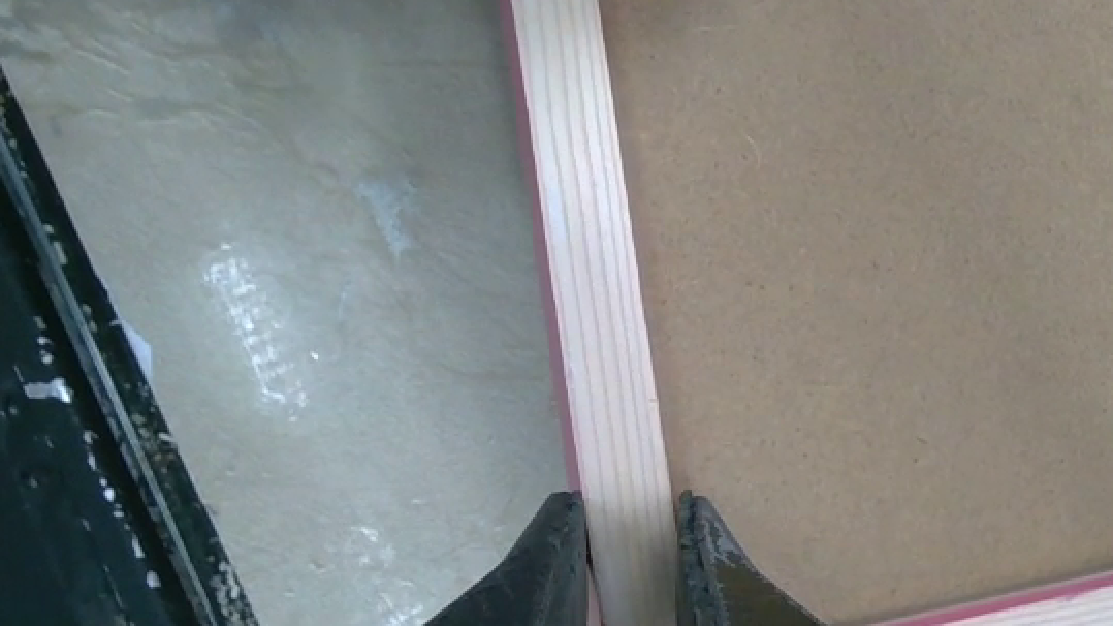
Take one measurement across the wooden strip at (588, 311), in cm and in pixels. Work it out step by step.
Physical span ≈ 1.6 cm
Endpoints: (556, 316), (642, 304)
Apparent span = √((642 − 556)² + (316 − 304)²) = 87 px
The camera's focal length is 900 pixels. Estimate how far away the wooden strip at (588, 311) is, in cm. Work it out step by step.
Depth = focal length × physical span / apparent span = 900 × 1.6 / 87 = 16.6 cm
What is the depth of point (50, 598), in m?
0.21
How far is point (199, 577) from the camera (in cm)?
21.3
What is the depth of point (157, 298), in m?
0.21
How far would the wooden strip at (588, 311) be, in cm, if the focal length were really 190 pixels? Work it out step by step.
Depth = focal length × physical span / apparent span = 190 × 1.6 / 87 = 3.5 cm
